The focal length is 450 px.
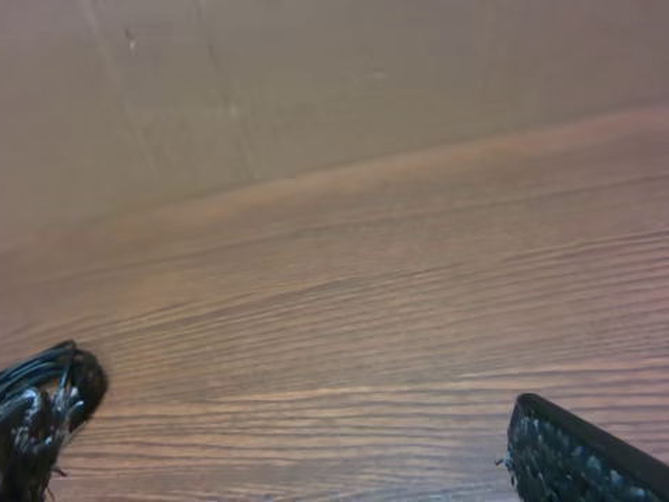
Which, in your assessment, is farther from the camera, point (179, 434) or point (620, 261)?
point (620, 261)

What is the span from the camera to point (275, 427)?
0.981ft

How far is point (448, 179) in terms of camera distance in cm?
52.9

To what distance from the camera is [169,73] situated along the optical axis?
0.561 meters

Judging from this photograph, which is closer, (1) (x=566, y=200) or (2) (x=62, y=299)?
(1) (x=566, y=200)

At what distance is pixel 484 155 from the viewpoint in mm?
556

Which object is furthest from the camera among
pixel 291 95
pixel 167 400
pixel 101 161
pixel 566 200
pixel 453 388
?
pixel 101 161

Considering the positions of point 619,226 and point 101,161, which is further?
point 101,161

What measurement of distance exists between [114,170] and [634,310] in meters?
0.632

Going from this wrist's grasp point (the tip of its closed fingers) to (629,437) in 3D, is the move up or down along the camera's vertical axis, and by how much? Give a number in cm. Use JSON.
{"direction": "down", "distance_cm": 6.4}

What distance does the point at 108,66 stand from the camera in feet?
1.819

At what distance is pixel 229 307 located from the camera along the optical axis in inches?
16.36

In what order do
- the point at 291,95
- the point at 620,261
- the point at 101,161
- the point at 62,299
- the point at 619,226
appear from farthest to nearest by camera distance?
the point at 101,161 → the point at 291,95 → the point at 62,299 → the point at 619,226 → the point at 620,261

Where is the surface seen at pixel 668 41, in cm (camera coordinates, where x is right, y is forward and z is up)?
(37.3, 54.2, 23.6)

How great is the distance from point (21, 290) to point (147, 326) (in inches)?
9.52

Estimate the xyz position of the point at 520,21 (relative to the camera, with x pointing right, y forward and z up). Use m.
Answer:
(0.209, 0.530, 0.260)

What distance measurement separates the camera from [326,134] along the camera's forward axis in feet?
1.987

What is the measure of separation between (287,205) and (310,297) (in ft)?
0.624

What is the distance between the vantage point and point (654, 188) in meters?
0.430

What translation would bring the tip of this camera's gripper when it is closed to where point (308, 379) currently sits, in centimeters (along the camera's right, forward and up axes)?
(-1.0, 23.2, -5.9)

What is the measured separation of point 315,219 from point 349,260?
96 mm

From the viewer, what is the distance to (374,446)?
0.275 metres

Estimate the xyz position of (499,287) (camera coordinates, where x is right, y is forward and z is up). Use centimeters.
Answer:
(12.7, 36.5, -2.9)

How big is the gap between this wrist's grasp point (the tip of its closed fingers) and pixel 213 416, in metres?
0.249

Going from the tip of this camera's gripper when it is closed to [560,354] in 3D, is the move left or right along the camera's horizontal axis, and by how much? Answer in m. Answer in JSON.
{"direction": "right", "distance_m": 0.153}

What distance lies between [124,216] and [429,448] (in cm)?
55.6

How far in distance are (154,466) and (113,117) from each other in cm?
48.2
